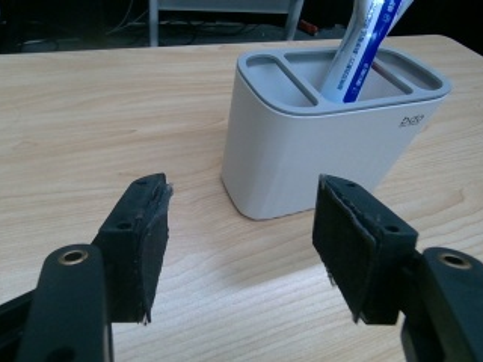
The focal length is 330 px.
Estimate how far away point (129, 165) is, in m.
0.302
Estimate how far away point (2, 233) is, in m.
0.241
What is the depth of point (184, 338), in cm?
20.7
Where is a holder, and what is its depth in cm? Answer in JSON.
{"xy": [320, 136], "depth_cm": 20.8}
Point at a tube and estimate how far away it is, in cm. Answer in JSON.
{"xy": [366, 46], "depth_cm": 21.7}
